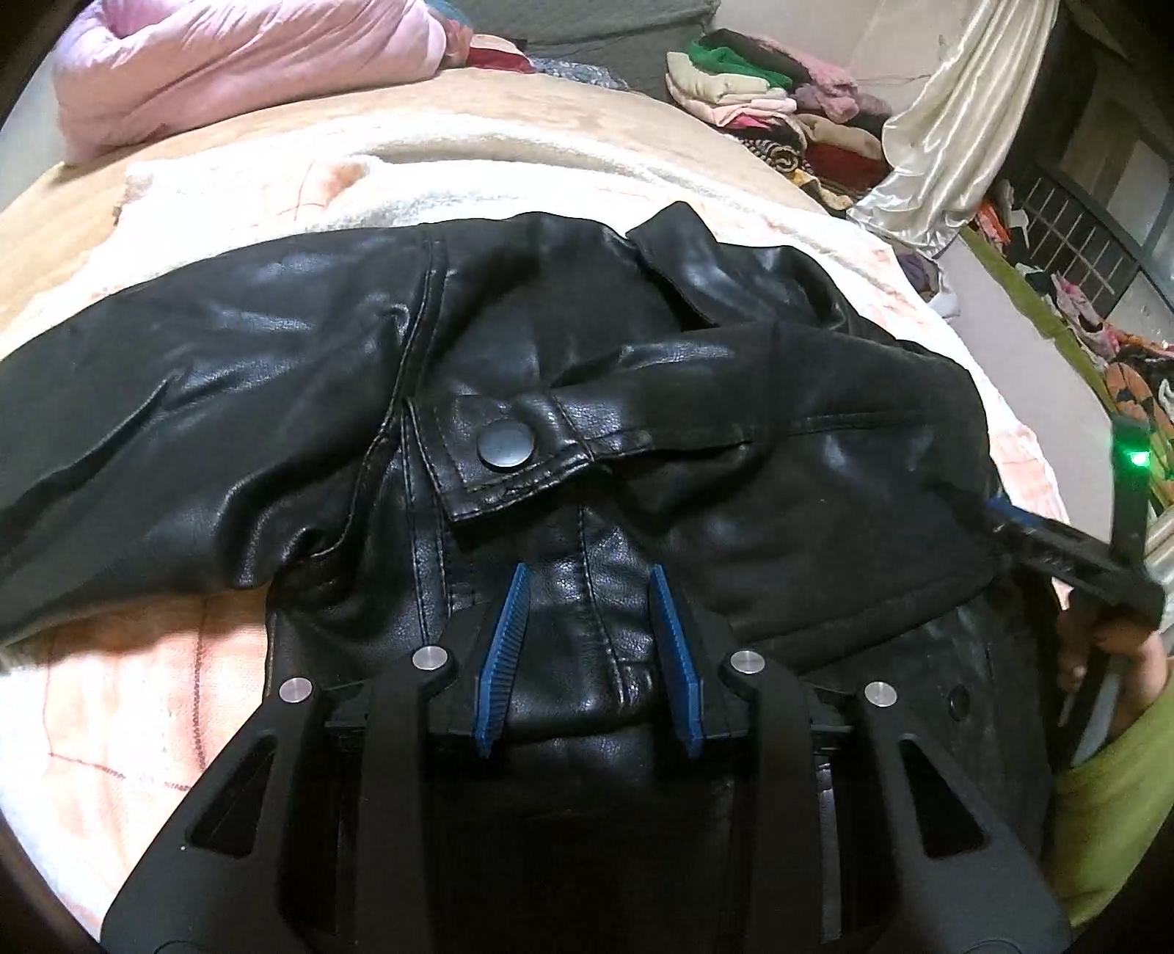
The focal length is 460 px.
Find the true width of the round snap button. Use a full sentence.
To fit around the round snap button, the fingers should spread 1.5cm.

Camera-wise, the round snap button or the collar, which is closer? Use a full sentence.
Of the collar and the round snap button, the one nearer the lens is the round snap button.

Say how far the round snap button located at (505, 446) is from the black leather jacket located at (308, 382). Use a full sentence.
In the real scene, the round snap button and the black leather jacket are separated by 6.3cm, point to point.

